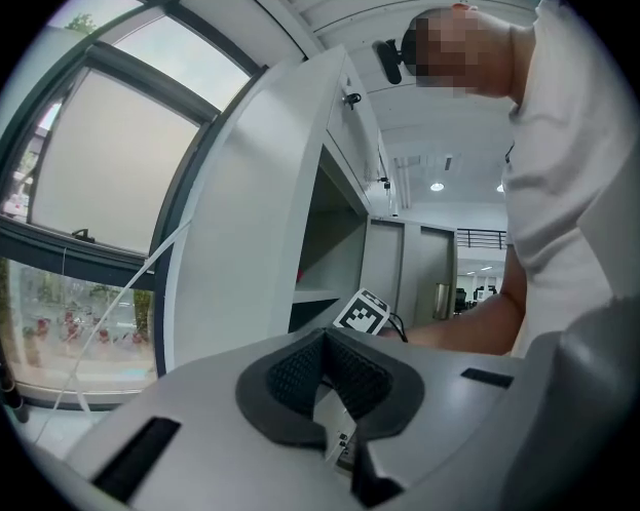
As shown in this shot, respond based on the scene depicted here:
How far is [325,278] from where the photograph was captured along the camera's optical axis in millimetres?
461

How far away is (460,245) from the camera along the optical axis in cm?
509.6

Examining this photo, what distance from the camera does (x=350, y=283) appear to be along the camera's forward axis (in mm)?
420

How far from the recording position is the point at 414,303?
1.156 feet

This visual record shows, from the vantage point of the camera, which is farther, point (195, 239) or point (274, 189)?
point (195, 239)

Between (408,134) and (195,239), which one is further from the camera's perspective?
(408,134)

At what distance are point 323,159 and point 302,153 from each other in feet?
0.25

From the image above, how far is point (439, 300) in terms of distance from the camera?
34.9 cm

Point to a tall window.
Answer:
[101, 180]

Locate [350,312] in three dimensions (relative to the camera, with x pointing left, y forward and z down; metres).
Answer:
(-0.047, 0.227, 0.088)

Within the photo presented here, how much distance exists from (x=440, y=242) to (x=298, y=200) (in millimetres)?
415

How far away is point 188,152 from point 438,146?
213.4cm

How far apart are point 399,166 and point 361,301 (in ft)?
19.52

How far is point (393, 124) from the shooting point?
1.37 m

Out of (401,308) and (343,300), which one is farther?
(343,300)

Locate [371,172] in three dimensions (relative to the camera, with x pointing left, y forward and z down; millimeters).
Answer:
(-154, 420, -248)

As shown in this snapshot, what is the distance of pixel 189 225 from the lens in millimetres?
372

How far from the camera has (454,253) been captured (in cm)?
35.3
